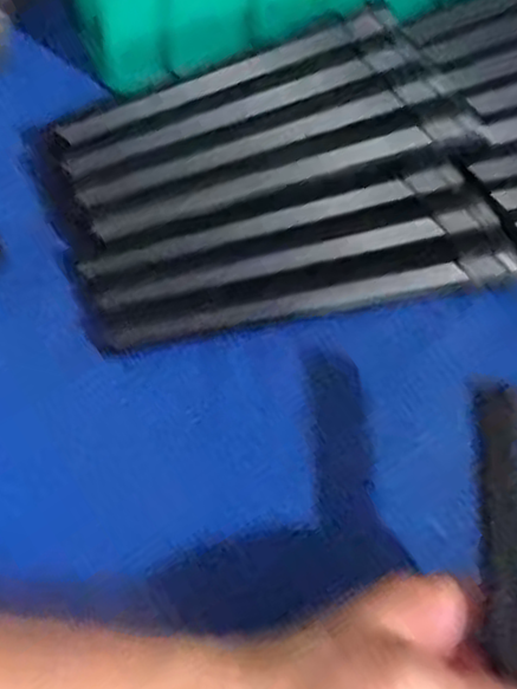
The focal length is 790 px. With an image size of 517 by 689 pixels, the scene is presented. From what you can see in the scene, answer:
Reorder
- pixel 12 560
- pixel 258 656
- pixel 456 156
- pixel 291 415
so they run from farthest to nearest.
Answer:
1. pixel 456 156
2. pixel 291 415
3. pixel 12 560
4. pixel 258 656

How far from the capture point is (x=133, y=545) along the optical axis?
41.5cm

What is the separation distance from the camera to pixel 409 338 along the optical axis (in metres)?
0.47

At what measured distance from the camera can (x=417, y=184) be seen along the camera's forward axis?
0.50 m

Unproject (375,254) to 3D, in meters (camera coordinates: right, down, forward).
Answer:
(0.071, -0.056, 0.487)

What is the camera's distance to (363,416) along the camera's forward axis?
44.7cm

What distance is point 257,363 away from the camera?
1.503 ft

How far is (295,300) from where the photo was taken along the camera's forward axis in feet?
1.55

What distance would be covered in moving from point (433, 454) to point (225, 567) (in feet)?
0.41

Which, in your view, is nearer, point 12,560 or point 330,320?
point 12,560

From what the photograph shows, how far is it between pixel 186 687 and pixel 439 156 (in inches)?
13.37

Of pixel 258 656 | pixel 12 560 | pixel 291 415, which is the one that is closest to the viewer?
pixel 258 656

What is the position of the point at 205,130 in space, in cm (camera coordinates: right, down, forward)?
(-3.4, -13.8, 49.3)

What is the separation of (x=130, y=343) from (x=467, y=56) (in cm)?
30.9

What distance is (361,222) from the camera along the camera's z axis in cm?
49.5

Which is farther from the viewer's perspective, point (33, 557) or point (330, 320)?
point (330, 320)

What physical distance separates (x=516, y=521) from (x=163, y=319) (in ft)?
0.71

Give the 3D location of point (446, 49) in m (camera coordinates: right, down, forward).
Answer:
(0.132, -0.208, 0.543)

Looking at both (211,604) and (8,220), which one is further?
(8,220)

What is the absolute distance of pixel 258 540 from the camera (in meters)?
0.42

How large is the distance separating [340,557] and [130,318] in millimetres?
174

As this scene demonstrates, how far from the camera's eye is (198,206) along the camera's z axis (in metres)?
0.48

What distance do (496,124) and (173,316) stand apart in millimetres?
251
